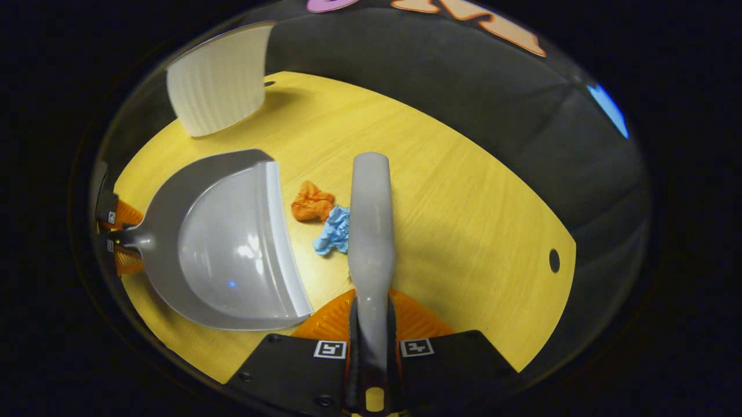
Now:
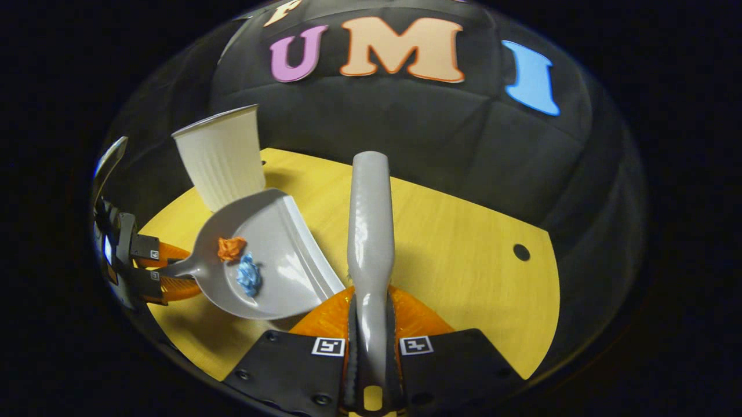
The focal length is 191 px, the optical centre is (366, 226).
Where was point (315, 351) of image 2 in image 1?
on the gripper
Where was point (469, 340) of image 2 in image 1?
on the gripper
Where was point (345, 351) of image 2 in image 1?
on the gripper
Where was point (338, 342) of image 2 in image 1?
on the gripper
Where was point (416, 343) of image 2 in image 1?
on the gripper
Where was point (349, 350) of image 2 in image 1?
on the gripper
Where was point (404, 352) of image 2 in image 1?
on the gripper
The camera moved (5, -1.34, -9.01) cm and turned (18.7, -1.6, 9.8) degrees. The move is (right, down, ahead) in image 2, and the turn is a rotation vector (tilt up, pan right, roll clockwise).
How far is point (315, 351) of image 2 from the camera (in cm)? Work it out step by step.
Match in image 1: it moves with the camera, so can't triangulate
Depth ≈ 6.1 cm
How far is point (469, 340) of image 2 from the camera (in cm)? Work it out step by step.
Match in image 1: it moves with the camera, so can't triangulate
Depth ≈ 6.0 cm
